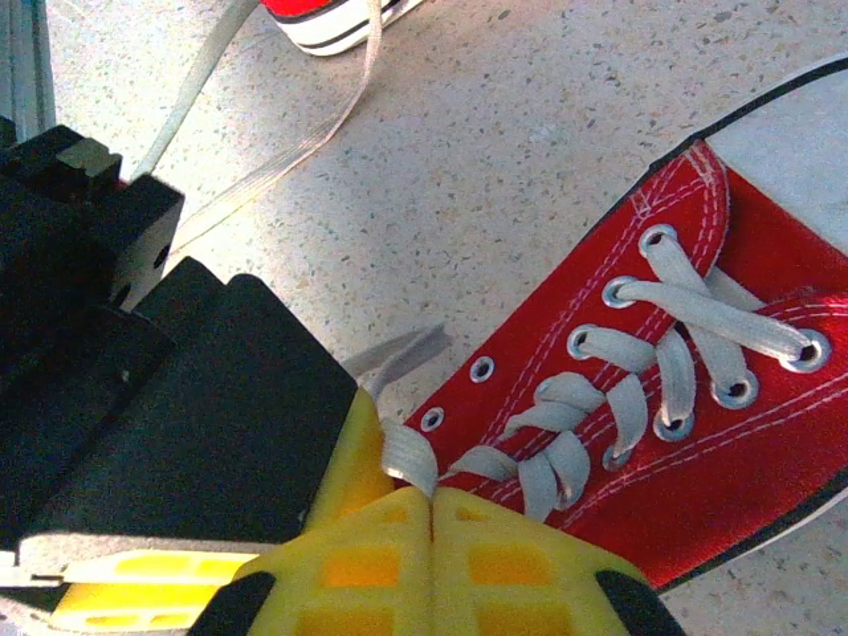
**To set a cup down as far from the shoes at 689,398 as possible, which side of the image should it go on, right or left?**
left

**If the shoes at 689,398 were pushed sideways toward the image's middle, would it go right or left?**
left

